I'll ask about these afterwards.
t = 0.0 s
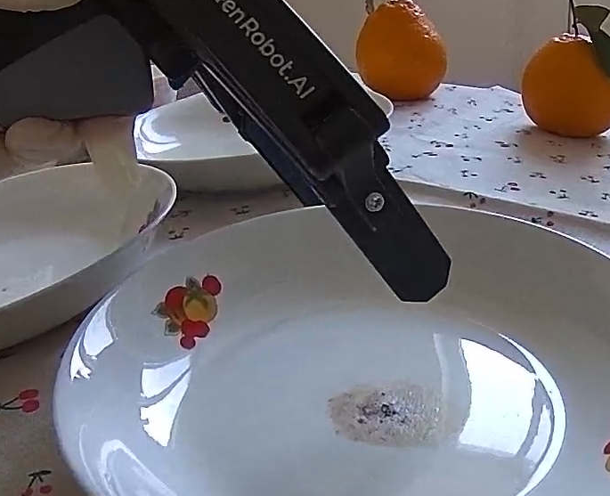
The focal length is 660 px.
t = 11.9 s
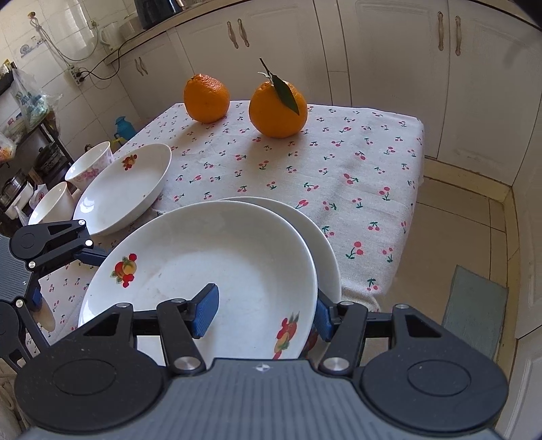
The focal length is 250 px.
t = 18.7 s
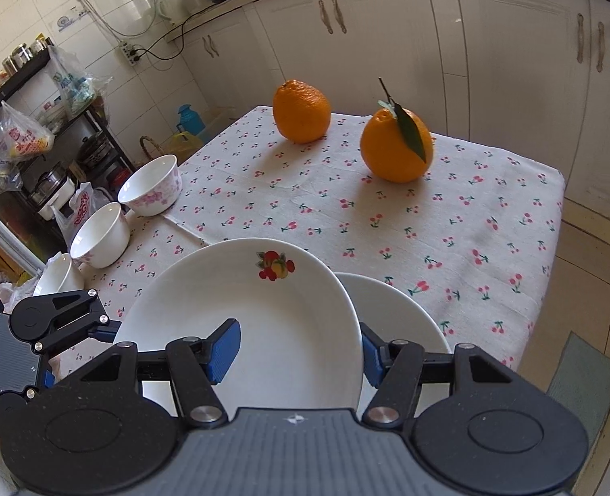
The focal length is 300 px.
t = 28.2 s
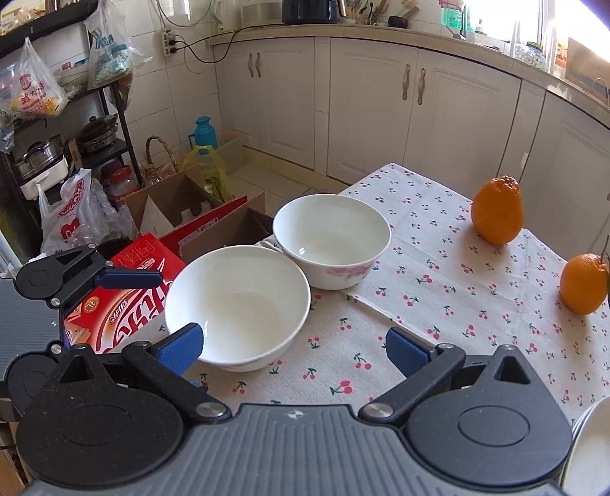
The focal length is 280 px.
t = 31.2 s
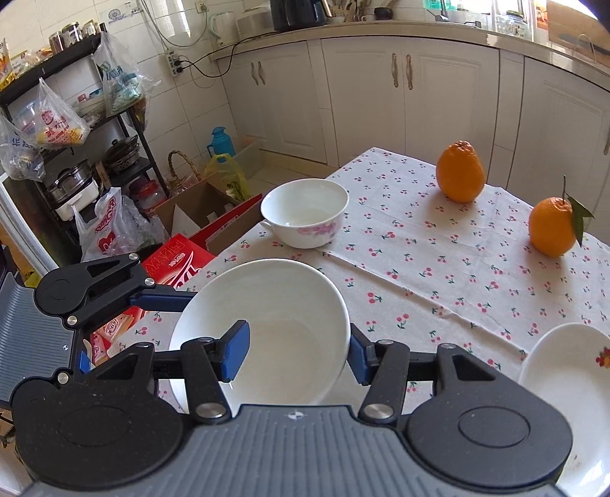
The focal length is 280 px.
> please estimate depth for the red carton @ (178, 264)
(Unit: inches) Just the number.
24
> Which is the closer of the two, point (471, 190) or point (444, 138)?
point (471, 190)
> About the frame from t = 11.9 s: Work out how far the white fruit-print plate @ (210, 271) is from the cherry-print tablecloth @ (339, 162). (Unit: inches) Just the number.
7
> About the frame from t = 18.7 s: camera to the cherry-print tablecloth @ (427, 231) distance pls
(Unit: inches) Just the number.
11
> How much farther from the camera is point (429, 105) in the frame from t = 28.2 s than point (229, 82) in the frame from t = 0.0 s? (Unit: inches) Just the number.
26
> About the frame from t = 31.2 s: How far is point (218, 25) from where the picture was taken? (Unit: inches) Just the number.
48
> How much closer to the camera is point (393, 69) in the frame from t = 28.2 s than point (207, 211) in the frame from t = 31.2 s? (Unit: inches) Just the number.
12
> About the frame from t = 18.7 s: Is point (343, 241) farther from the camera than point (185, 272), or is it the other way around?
point (343, 241)
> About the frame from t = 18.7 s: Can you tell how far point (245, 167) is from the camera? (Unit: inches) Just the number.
17
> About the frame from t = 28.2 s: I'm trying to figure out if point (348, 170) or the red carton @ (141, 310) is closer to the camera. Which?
red carton @ (141, 310)
